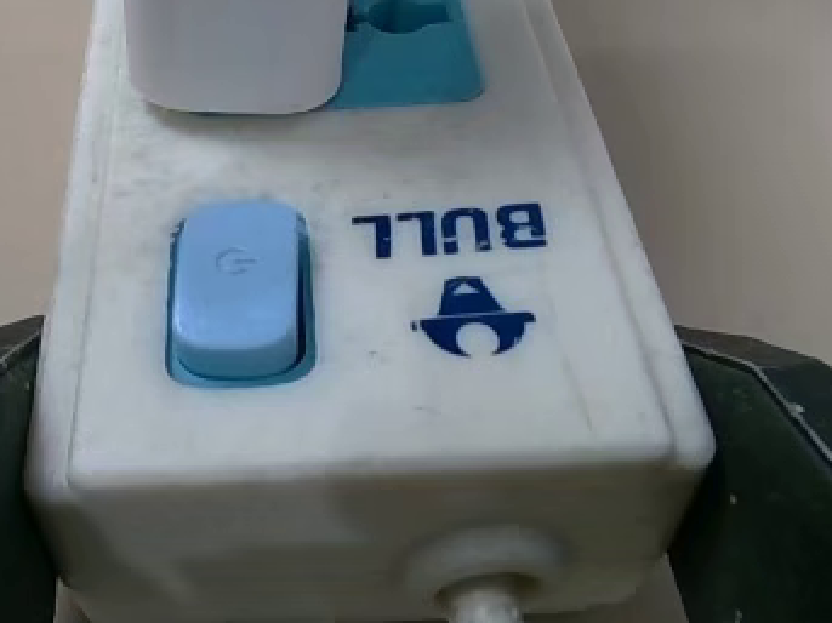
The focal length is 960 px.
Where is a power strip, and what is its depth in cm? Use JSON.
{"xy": [483, 413], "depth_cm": 7.4}
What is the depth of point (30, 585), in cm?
7.5
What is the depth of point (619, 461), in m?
0.072
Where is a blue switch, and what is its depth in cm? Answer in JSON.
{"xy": [234, 323], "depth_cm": 7.7}
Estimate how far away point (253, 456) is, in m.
0.072
